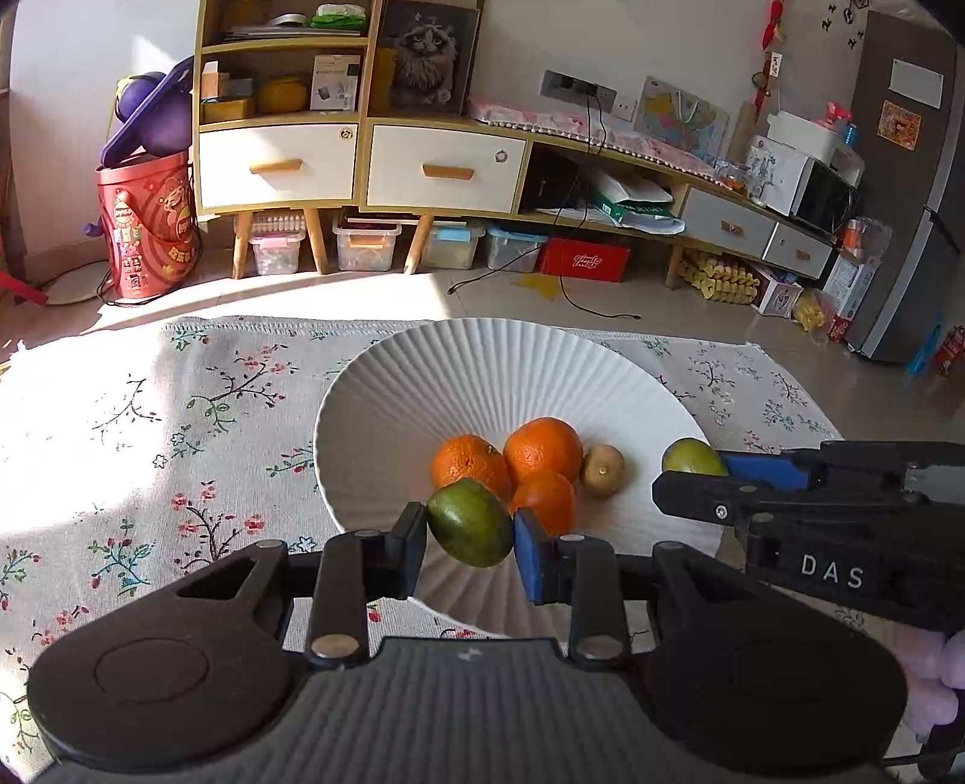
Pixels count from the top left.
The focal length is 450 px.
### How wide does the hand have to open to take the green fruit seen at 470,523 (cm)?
Roughly 3.2 cm

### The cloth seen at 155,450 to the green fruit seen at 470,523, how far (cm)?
Roughly 19.1 cm

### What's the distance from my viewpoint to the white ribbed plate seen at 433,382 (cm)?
Roughly 26.0 cm

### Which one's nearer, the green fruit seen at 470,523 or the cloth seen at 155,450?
The green fruit

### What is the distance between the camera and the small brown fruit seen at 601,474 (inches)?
Roughly 8.7 in

